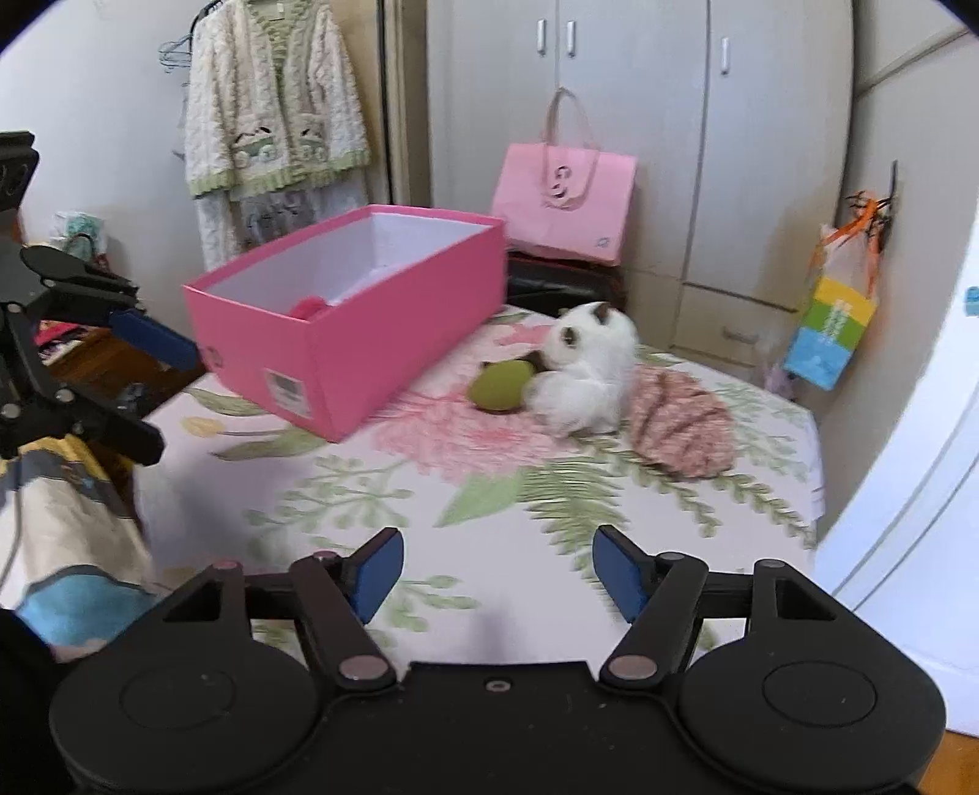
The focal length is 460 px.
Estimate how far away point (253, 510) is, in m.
0.29
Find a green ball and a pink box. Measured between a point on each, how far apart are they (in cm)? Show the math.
Green ball: pixel (497, 388), depth ≈ 36.3 cm
Pink box: pixel (405, 280), depth ≈ 34.8 cm
Difference across the image ≈ 11.4 cm
Depth difference = 36.3 − 34.8 = 1.5 cm
Straight-line distance = √(difference across the image² + depth difference²) = √(11.4² + 1.5²) = 11.5 cm
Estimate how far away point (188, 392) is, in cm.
40.1
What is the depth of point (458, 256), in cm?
40.1
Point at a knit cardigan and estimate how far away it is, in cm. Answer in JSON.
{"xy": [273, 103], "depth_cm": 87.2}
